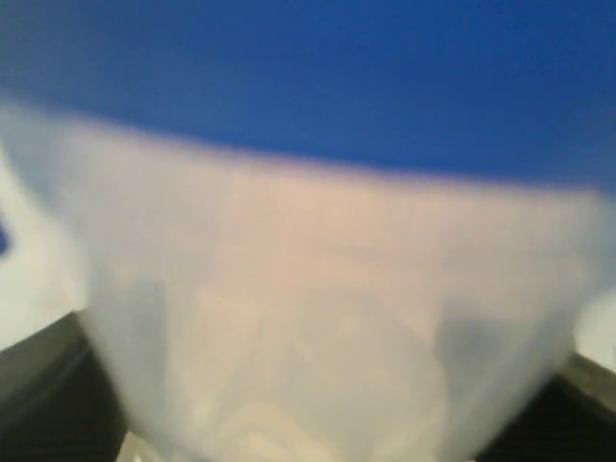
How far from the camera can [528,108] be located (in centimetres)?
26.6

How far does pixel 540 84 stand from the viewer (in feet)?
0.863

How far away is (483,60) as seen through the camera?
0.263 metres

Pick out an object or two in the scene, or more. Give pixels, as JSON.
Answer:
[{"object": "clear container", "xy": [328, 327]}]

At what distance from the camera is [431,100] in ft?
0.889
